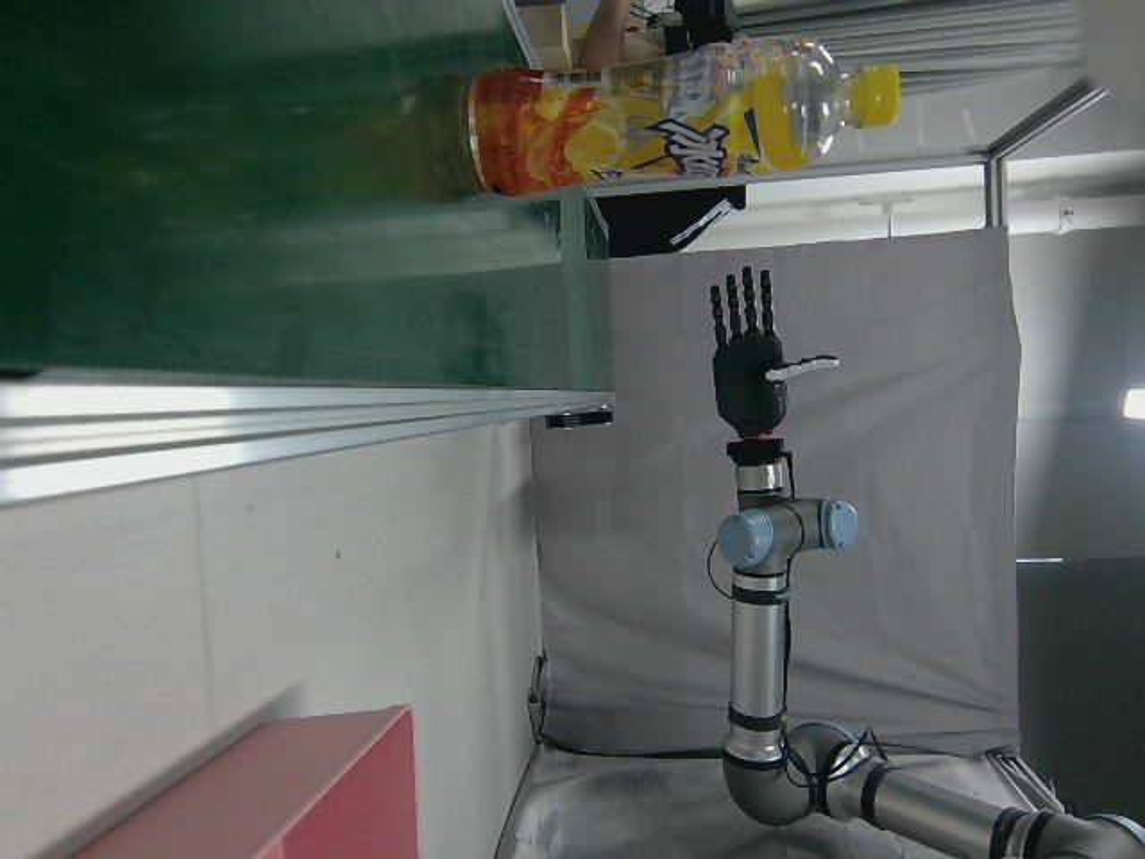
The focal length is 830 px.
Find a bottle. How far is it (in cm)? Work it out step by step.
Location: (745, 106)
Opposite edges: (678, 54), (692, 175)
Apparent size = √((692 - 678)² + (175 - 54)²) = 122 px
Physical size ≈ 5.9 cm
Distance from the camera = focal length × physical size / apparent size = 830 × 5.9 / 122 = 40.1 cm
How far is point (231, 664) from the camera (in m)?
0.550
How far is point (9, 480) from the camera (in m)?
0.124
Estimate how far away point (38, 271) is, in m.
0.129
